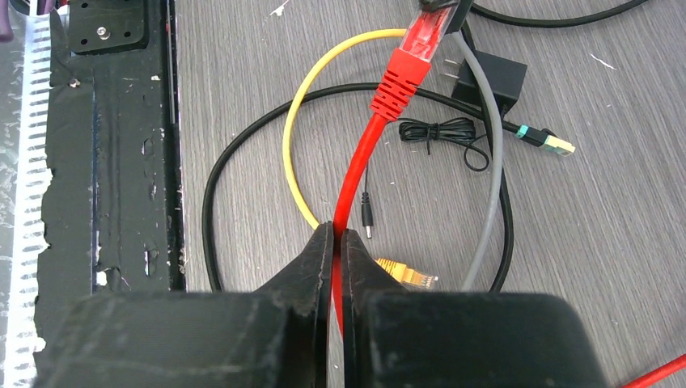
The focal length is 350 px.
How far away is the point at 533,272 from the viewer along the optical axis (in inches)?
10.33

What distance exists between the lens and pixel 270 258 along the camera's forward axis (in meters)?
0.27

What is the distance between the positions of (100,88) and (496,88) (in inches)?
13.47

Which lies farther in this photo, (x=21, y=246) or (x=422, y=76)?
(x=21, y=246)

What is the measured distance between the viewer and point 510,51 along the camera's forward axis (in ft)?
1.01

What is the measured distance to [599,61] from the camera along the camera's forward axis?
0.990ft

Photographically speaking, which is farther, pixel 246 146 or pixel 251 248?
pixel 246 146

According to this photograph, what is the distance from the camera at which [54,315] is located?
0.870ft

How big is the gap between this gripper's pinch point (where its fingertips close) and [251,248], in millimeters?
147

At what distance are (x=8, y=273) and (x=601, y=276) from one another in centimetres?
46.0

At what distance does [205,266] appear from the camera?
0.897 feet

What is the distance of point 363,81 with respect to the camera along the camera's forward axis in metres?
0.31

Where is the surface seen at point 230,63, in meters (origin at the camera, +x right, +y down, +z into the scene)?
(-0.105, -0.120, 0.317)

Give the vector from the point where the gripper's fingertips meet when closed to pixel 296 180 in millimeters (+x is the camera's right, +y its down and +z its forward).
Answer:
(-36, -29, 134)

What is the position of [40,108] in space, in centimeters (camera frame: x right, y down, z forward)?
(-27.3, -7.8, 30.9)

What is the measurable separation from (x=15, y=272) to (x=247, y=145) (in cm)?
20.8

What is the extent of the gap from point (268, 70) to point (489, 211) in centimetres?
22.1

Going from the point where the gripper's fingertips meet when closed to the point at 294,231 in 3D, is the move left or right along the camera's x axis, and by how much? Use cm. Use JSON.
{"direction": "left", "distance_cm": 3.7}

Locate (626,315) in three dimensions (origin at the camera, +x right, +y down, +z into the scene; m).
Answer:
(0.205, 0.088, 0.252)

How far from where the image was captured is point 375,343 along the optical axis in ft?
0.11

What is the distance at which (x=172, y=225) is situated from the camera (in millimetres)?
284

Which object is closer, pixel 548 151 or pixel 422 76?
pixel 422 76

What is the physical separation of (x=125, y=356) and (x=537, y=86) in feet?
1.13

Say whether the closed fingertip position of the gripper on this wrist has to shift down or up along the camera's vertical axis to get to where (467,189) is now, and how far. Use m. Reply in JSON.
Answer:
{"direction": "up", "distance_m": 0.022}

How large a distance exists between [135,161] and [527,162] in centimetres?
32.7
